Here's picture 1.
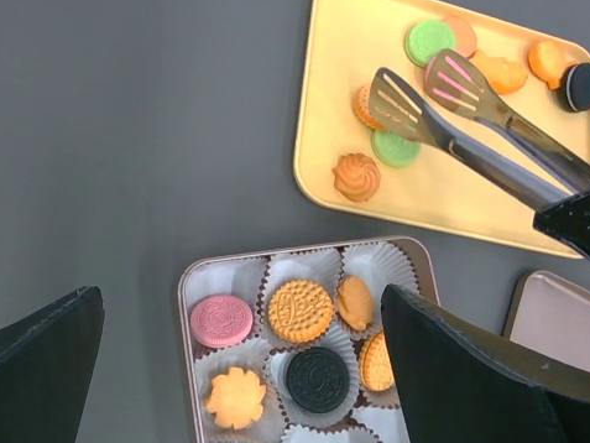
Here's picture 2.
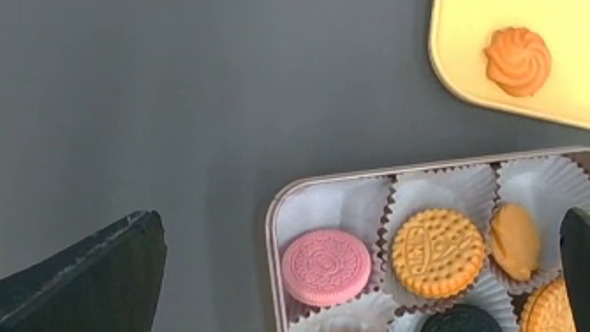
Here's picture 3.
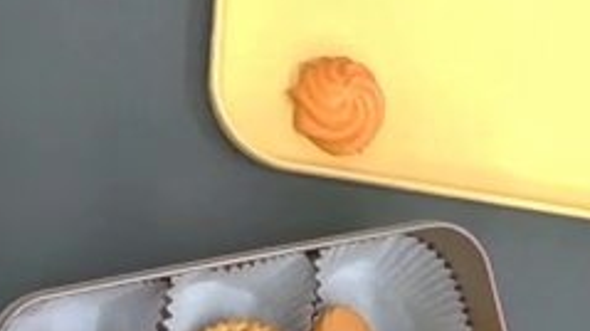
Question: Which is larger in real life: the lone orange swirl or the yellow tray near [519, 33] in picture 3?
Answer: yellow tray

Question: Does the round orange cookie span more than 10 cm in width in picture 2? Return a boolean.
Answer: false

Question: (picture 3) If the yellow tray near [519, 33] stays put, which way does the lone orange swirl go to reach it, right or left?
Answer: right

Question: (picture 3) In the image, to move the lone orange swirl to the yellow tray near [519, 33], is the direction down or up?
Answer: up

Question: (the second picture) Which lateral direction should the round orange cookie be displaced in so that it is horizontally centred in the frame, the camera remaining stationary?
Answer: left

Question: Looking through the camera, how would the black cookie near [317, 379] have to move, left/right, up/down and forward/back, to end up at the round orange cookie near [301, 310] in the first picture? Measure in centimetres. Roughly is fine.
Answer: 1 left, 5 up, 0 forward

